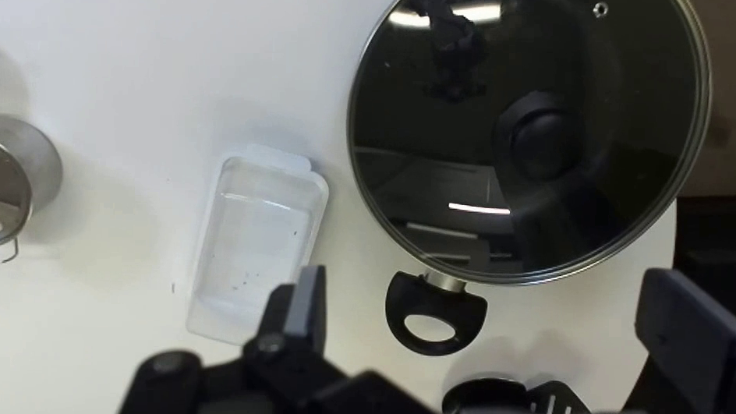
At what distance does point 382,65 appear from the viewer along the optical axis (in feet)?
1.385

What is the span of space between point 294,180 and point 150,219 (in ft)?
0.476

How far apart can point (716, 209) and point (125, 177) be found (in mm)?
1166

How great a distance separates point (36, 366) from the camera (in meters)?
0.593

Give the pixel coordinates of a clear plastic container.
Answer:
(255, 245)

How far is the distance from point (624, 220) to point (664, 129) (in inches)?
3.01

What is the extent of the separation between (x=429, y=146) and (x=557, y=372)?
301 millimetres

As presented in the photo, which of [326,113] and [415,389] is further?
[415,389]

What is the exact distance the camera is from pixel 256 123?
509mm

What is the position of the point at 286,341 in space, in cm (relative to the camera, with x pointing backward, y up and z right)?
(-11.5, -2.7, -1.6)

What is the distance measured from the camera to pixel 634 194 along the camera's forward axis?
1.441 feet

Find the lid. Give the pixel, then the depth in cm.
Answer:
(434,136), 49.9 cm

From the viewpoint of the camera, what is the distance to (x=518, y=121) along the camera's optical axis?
37.7 cm

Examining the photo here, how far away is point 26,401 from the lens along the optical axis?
23.91 inches

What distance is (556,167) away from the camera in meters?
0.370

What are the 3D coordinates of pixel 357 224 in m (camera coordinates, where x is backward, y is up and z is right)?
(-0.545, -0.016, -0.010)

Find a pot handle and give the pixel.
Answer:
(434, 334)

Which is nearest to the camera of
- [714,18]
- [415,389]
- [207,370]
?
[207,370]

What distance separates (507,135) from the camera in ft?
1.262

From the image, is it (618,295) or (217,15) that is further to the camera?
(618,295)
